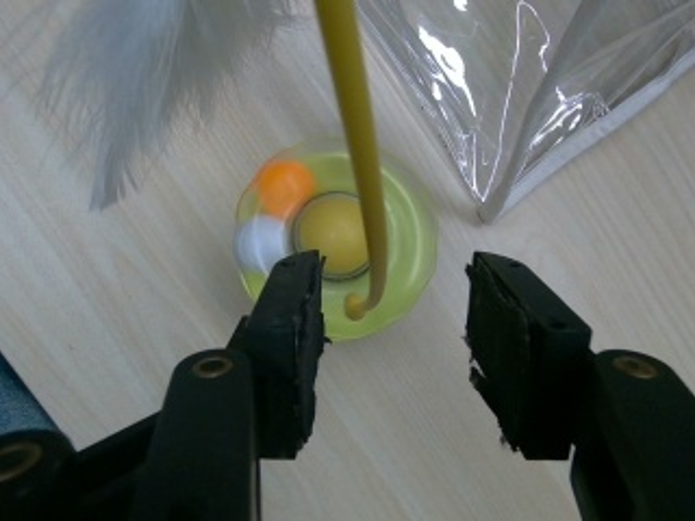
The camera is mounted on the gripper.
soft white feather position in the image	column 129, row 85
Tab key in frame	N.
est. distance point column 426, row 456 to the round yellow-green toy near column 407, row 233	12.9 centimeters.
